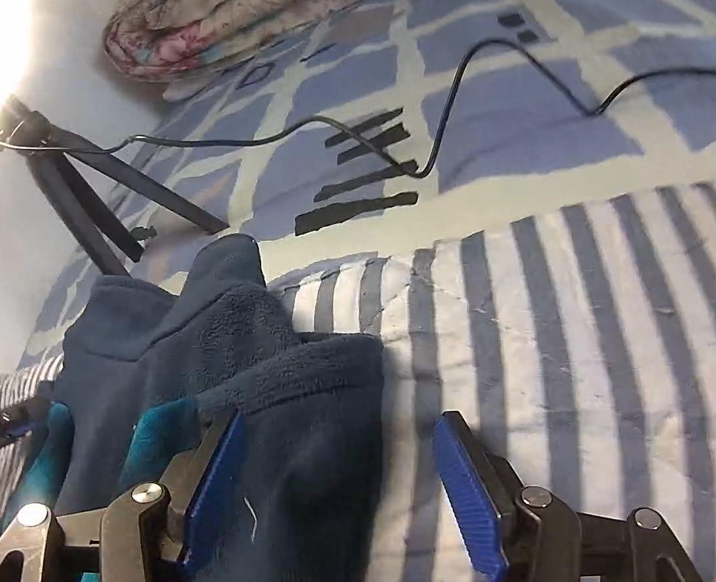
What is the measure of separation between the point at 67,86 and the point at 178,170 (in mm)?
423

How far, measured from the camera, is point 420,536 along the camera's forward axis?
0.365 ft

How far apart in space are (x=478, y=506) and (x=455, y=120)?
225 millimetres

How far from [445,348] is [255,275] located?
0.307 feet

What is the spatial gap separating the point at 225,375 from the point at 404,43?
1.183 feet

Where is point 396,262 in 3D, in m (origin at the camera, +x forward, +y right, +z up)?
(0.172, 0.016, 0.012)

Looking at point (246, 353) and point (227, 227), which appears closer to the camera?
point (246, 353)

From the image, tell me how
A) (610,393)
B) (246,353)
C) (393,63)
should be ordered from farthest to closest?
1. (393,63)
2. (246,353)
3. (610,393)

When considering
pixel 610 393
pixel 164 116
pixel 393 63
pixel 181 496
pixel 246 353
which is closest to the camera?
pixel 181 496

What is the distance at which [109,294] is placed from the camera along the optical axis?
237mm

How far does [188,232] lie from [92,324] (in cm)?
12.0

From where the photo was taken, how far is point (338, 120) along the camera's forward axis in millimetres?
312

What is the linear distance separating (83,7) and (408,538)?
1.035 meters

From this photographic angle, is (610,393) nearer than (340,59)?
Yes

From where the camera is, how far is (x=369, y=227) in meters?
0.212

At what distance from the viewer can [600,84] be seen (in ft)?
0.640

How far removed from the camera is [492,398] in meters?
0.127

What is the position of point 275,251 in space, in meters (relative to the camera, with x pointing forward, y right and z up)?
(0.243, -0.049, 0.024)

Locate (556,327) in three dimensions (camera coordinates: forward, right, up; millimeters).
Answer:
(130, 69, -12)

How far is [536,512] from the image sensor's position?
2.70 inches

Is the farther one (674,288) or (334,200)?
(334,200)

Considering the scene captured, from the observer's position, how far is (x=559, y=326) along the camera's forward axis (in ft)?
0.425

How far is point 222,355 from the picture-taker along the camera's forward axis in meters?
0.160
